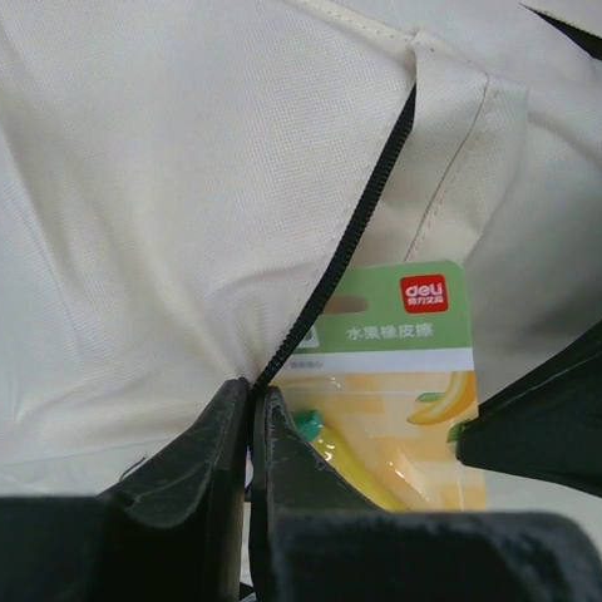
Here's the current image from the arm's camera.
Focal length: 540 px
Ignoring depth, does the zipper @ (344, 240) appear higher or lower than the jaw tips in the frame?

higher

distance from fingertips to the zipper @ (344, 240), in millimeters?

56 millimeters

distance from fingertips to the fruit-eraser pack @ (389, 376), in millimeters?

47 millimeters

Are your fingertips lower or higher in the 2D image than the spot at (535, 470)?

higher

